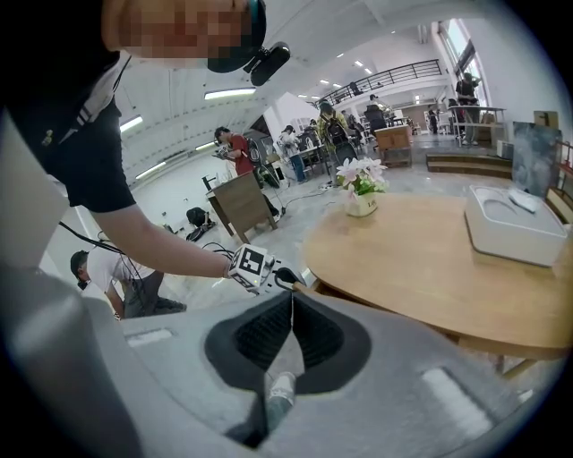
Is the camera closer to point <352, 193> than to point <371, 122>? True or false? true
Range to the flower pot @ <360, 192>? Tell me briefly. The camera sees the flower pot @ <360, 192> at a depth of 0.42 meters.
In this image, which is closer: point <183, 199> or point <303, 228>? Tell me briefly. Out of point <183, 199> and point <303, 228>, closest to the camera is point <303, 228>.
